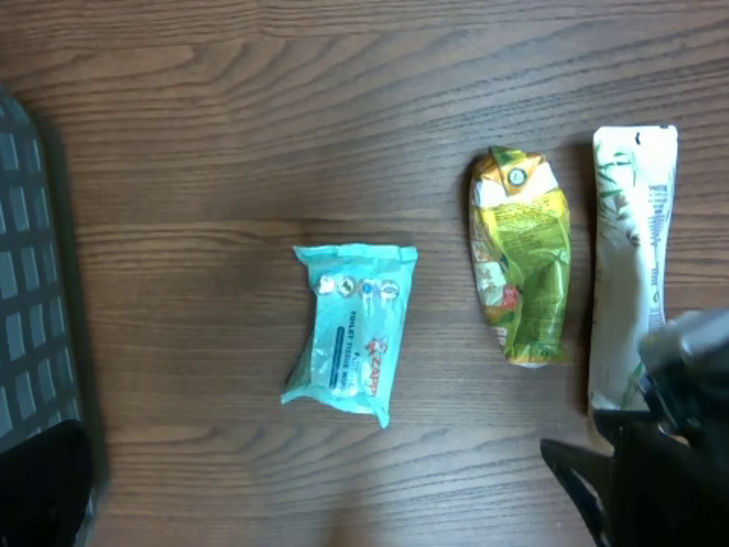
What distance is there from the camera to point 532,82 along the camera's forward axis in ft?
1.095

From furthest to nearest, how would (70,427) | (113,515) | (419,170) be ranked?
(113,515) > (419,170) > (70,427)

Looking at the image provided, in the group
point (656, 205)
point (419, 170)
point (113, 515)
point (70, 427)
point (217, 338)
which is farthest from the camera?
point (113, 515)

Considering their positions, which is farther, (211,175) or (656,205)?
(211,175)

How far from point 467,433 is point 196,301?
0.230 meters

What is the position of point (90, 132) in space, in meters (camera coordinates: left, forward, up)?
(0.202, 0.353, 0.104)

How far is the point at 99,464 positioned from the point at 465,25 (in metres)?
0.333

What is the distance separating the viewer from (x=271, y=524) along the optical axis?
401 millimetres

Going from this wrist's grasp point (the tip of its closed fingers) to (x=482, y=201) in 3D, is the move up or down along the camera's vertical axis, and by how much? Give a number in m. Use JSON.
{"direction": "up", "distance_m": 0.078}

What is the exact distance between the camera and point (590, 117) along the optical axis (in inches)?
13.23

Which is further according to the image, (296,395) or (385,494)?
(385,494)

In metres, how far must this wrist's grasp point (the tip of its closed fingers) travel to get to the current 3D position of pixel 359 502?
0.334

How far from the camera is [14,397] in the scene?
27.1cm

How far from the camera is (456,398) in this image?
0.375 m

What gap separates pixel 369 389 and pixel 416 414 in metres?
0.054

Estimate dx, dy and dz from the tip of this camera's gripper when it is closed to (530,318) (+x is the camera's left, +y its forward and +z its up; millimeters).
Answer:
(-108, 214, 6)

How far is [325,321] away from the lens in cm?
33.7

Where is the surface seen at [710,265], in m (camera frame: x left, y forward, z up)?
(-0.239, 0.349, 0.006)

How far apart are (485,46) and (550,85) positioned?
0.051 metres

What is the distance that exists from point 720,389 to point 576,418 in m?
0.195

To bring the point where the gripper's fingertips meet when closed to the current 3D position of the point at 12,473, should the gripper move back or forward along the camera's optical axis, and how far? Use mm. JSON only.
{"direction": "back", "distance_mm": 27}

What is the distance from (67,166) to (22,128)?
0.210 feet

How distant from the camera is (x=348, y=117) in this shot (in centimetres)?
34.3

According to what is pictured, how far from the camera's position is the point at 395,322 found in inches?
13.60

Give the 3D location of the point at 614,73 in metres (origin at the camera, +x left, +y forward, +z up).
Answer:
(-0.164, 0.330, 0.132)

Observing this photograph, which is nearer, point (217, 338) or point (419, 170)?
point (419, 170)

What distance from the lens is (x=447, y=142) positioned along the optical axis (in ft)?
1.125
